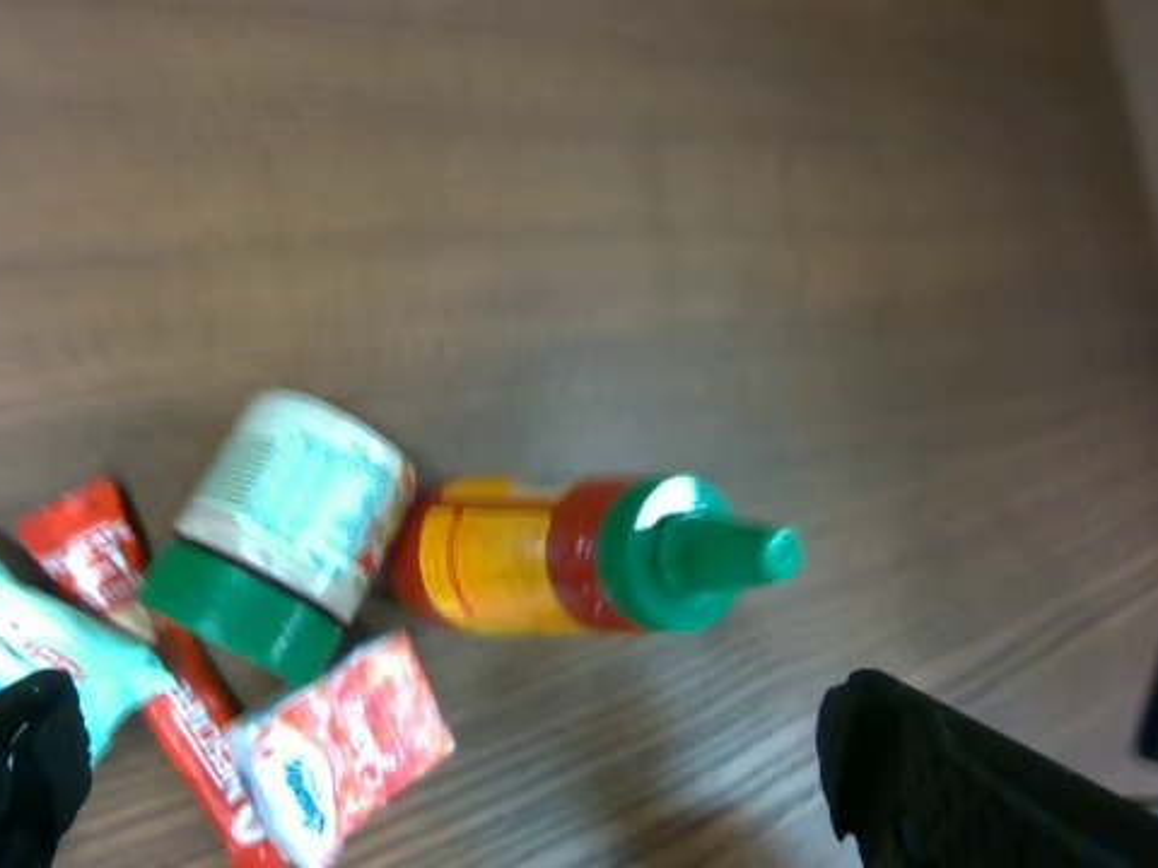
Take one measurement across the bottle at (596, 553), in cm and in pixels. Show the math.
Real size ≈ 4.3 cm
Edges: (596, 479), (597, 631)
Size in the image = sqrt((597 - 596)^2 + (631 - 479)^2) = 152 px
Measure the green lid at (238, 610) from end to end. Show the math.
Real size ≈ 6.1 cm
Edges: (153, 568), (332, 657)
Size in the image = sqrt((332 - 153)^2 + (657 - 568)^2) = 200 px
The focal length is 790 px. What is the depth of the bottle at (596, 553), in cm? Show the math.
Depth = focal length * real size / size in the image = 790 * 4.3 / 152 = 22.3 cm
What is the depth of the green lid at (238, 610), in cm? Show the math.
Depth = focal length * real size / size in the image = 790 * 6.1 / 200 = 24.1 cm
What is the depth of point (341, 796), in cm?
26.9
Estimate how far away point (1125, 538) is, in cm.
57.7
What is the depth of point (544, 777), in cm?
33.7
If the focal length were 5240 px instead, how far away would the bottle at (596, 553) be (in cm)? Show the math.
Depth = focal length * real size / size in the image = 5240 * 4.3 / 152 = 148.2 cm
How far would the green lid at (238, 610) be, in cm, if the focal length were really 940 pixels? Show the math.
Depth = focal length * real size / size in the image = 940 * 6.1 / 200 = 28.7 cm
